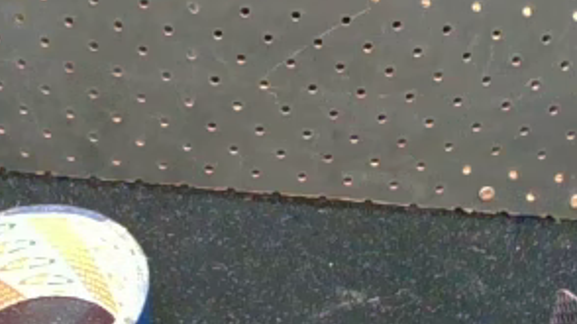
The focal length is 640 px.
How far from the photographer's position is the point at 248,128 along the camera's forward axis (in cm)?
34.8

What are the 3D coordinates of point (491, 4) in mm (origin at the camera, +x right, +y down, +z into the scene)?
(101, -79, 321)

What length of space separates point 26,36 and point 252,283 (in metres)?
0.172

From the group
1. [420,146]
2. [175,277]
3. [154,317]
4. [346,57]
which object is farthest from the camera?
[420,146]

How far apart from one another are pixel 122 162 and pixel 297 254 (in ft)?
0.362

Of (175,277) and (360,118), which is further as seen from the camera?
(360,118)

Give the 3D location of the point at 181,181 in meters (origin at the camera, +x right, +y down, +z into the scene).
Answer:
(-0.061, 0.011, 0.363)

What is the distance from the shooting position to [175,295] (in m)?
0.301

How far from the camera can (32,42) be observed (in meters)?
0.325

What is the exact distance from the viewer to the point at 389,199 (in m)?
0.366

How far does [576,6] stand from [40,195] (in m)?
0.296

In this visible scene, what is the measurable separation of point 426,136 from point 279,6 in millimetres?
106

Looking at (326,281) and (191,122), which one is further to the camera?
(191,122)

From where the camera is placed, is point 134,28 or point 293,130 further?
point 293,130

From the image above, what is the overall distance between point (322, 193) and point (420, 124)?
0.217 ft

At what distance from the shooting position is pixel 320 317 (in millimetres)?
299

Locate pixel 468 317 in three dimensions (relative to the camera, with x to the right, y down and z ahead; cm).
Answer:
(8.3, 7.1, 31.0)

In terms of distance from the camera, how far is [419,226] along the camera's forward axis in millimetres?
359

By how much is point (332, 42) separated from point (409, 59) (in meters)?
0.041

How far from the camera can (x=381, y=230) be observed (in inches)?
13.95

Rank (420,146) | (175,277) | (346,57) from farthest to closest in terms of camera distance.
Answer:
1. (420,146)
2. (346,57)
3. (175,277)

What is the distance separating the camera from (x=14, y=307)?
0.935 ft

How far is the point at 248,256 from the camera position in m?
0.326
